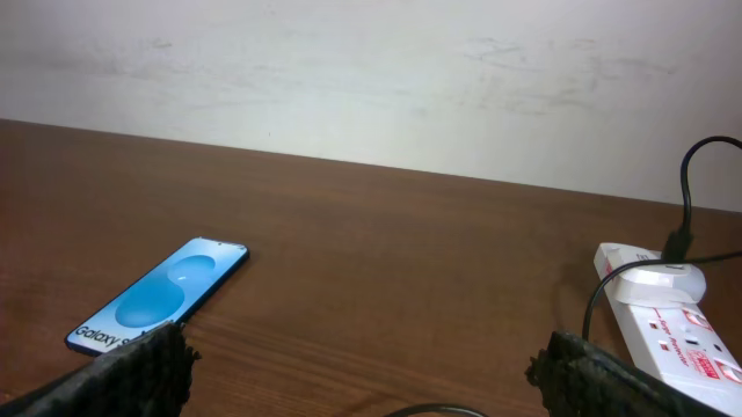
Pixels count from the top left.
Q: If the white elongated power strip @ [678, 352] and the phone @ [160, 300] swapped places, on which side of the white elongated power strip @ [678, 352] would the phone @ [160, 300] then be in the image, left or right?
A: right
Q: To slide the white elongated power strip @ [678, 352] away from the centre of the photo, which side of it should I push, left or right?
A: left
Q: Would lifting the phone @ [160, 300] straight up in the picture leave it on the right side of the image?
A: no
